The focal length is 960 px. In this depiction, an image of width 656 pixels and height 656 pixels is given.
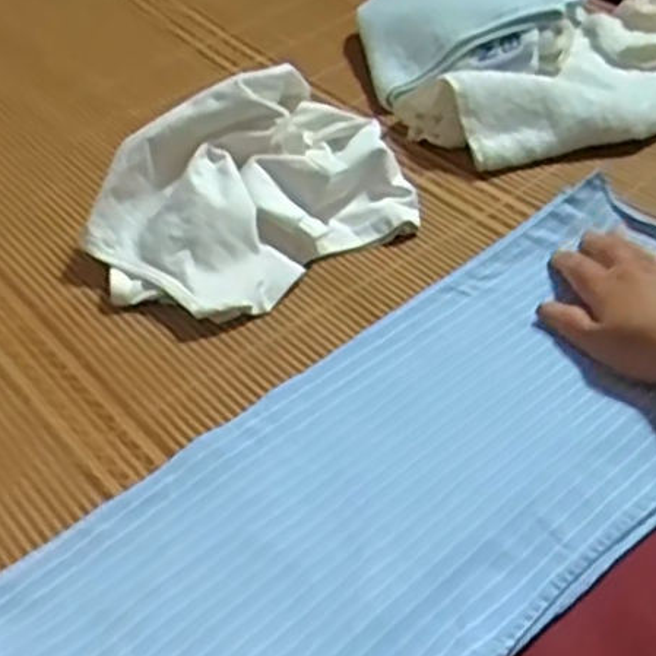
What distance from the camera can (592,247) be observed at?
0.696 m

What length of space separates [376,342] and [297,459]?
113mm

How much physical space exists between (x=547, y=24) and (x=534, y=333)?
0.339m

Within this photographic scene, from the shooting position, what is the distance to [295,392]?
2.057ft

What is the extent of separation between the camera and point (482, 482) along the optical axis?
56.1 centimetres

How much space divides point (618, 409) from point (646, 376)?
0.032 metres

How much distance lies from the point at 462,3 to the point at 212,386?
1.509 ft

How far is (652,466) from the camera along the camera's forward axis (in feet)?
1.843

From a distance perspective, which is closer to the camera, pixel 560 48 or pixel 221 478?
pixel 221 478

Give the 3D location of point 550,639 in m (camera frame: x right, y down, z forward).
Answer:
(0.115, 0.161, 0.495)

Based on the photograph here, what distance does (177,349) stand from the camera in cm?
67.6

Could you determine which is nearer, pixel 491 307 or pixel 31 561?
pixel 31 561

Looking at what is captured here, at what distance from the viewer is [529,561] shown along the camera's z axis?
20.32 inches

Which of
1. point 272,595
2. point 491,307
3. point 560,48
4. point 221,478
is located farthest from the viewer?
point 560,48

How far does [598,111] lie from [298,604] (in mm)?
498

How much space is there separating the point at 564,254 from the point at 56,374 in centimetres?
36.7

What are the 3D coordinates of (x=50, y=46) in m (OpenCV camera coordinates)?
(-0.291, -0.297, 1.026)

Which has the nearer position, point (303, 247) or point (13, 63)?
point (303, 247)

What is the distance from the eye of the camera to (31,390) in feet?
2.154

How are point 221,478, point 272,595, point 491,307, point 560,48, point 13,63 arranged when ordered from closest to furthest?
point 272,595 < point 221,478 < point 491,307 < point 560,48 < point 13,63

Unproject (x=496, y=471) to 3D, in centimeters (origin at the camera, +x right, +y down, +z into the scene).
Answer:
(10.0, 8.5, 56.7)

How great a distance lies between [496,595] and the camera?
0.501 m

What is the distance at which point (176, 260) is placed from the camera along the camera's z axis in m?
0.709
